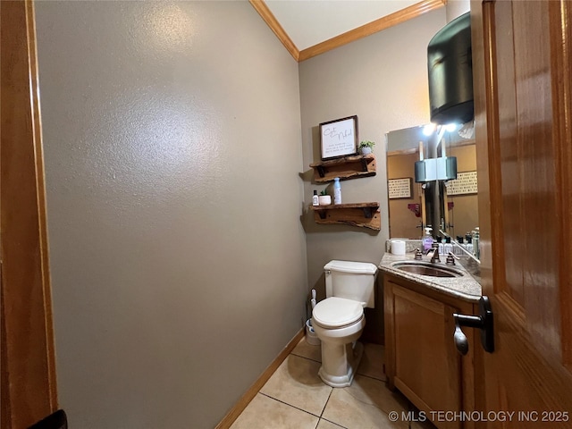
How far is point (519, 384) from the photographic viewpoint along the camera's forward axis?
40cm

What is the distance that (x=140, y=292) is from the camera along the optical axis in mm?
875

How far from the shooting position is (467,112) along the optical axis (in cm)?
107

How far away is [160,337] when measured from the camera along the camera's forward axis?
0.93 meters

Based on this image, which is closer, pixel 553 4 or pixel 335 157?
pixel 553 4

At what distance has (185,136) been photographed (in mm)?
1071

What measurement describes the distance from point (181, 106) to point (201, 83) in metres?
0.22

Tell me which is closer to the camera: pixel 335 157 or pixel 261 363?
pixel 261 363

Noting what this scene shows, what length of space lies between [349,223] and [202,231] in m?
1.37

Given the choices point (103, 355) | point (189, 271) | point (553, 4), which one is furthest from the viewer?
point (189, 271)

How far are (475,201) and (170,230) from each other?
1797 mm

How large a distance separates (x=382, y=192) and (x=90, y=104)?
1.95 m

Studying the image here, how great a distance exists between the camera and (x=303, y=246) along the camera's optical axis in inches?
87.9

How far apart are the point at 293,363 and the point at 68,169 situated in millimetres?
1886

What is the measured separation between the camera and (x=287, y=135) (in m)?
2.02

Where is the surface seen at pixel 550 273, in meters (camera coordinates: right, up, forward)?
(0.38, -0.08, 0.31)

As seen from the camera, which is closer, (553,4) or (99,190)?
(553,4)

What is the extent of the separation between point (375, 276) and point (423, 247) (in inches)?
17.7

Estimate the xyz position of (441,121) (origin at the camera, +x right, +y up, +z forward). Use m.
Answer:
(0.85, 0.51, 1.18)

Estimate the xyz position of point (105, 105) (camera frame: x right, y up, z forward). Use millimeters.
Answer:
(-660, 396, 788)

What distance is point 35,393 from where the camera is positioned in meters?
0.40

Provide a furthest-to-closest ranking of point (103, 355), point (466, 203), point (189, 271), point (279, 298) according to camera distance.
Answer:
1. point (279, 298)
2. point (466, 203)
3. point (189, 271)
4. point (103, 355)

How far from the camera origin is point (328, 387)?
4.90 ft
